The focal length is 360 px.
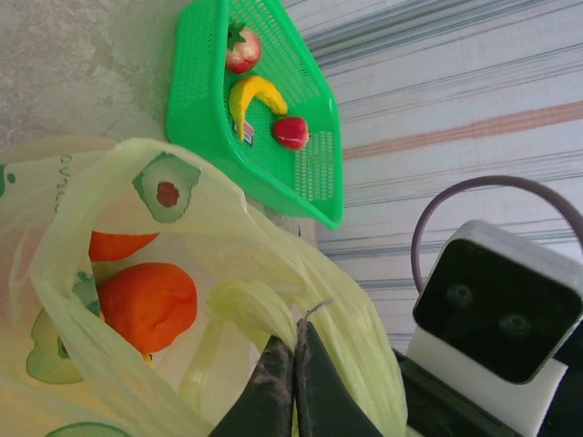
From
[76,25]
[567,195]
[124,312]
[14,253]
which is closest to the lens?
[14,253]

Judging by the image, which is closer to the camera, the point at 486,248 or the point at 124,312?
the point at 486,248

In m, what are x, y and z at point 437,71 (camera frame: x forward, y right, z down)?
(0.737, 0.314, -0.303)

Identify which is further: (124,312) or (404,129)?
(404,129)

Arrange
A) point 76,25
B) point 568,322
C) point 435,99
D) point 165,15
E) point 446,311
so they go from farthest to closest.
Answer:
point 435,99
point 165,15
point 76,25
point 446,311
point 568,322

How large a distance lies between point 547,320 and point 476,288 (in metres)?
0.02

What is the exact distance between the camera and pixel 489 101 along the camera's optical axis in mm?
698

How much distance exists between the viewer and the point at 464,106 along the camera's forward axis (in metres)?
0.72

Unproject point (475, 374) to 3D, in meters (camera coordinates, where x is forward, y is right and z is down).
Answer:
(0.135, 0.072, 0.061)

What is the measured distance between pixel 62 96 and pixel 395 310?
0.70 metres

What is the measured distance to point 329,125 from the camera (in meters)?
0.66

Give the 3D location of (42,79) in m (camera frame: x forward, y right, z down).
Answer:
(0.269, -0.188, -0.105)

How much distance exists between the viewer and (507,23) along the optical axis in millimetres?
687

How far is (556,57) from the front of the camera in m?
0.66

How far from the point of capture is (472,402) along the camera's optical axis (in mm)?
137

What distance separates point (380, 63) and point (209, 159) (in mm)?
575

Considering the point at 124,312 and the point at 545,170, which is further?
the point at 545,170

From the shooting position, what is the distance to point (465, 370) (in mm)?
137

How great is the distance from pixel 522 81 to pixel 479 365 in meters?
0.73

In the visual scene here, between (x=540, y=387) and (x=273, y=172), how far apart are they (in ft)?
1.66

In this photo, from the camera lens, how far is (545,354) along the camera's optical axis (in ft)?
0.36

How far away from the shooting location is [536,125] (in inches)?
26.23

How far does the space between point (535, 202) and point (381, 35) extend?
46.5cm
